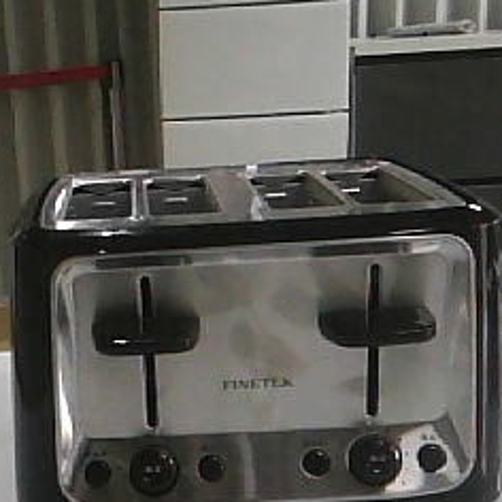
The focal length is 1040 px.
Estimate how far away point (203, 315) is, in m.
0.522
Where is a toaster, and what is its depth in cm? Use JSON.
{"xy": [260, 343], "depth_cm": 52.7}
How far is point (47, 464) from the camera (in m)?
0.546
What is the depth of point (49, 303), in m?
0.520
